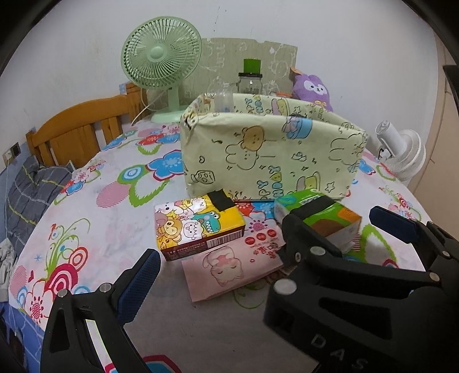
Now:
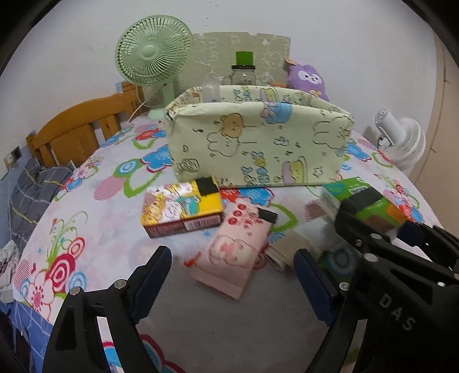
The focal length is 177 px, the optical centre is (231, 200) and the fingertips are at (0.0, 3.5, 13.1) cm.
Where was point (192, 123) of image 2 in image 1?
[211, 133]
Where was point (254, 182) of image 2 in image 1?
[268, 196]
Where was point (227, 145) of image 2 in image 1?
[245, 158]
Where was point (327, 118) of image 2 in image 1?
[343, 135]
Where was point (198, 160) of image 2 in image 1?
[213, 172]
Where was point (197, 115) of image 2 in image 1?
[218, 125]
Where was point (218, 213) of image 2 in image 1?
[240, 228]
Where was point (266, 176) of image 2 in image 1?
[281, 190]
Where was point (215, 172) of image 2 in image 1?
[230, 185]
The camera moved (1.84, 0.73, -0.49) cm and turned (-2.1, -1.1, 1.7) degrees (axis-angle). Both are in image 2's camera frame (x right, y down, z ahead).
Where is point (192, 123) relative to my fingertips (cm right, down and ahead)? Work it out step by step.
In image 1: (211, 133)
Lens distortion: too large to triangulate
Depth: about 13.8 cm
Right of the camera: about -3.3 cm
Down from the camera: about -6.5 cm
From the fingertips = (right, down, depth) - fingertips = (-3.3, -6.5, 13.8) - (0.0, 3.5, 13.1) = (-3.3, -10.0, 0.7) cm
Would closing now pinch that exact spot? no
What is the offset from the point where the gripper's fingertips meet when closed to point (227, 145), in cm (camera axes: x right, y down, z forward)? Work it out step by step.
In image 1: (245, 158)
Lens distortion: small
Without the rotation = (245, 158) rotated by (2.1, 1.1, -1.7) degrees = (247, 151)
Disparity in x = 247 - 227 = 20 px
Pixels from centre = 247 - 231 = 16 px
Depth = (focal length * move right - pixels from centre * move ahead) / disparity = (177 * 1.84 - 16 * (-0.49)) / 20 = (325.68 - (-7.84)) / 20 = 333.52 / 20 = 16.7 cm
Right of the camera: about -0.4 cm
Down from the camera: about -5.4 cm
From the fingertips = (right, down, depth) - fingertips = (-0.4, -5.4, 16.7) - (0.0, 3.5, 13.1) = (-0.4, -8.9, 3.6) cm
Would closing now pinch that exact spot? no
